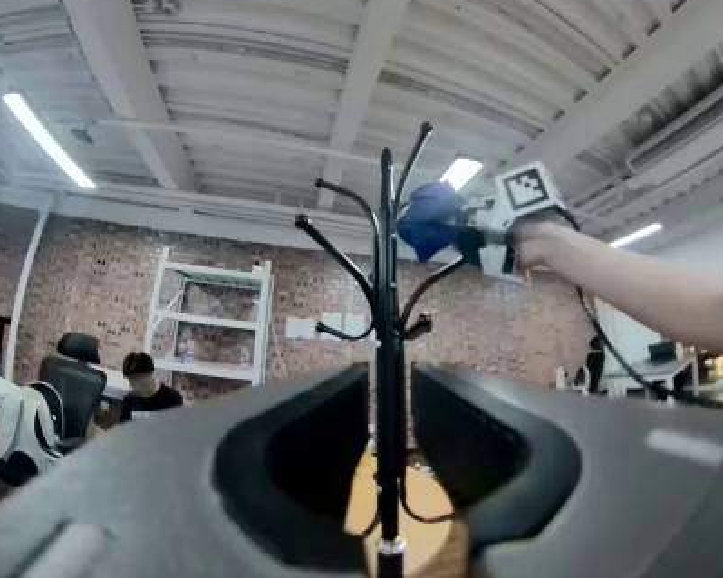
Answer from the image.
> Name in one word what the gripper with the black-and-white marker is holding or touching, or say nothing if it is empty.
Cloth
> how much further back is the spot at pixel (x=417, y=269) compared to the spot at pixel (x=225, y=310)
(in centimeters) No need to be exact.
~55 cm.
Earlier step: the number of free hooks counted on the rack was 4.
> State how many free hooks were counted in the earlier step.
The earlier step counted 4 free hooks.
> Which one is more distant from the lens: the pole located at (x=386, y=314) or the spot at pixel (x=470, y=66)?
The spot at pixel (x=470, y=66).
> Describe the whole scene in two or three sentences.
A black coat rack with curved hooks stands in the centre, between the dark gripper parts at the bottom of the view. On the right, an arm reaches in with a marker-tagged device and a blue object near the hooks. Behind are a brick wall, white shelves, a person with dark hair, office chairs and a pale ceiling with bright strip lights.
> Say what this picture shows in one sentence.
A black coat rack stands in a brick-walled room while an arm holds a device with a square black-and-white marker and a blue object near its hooks.
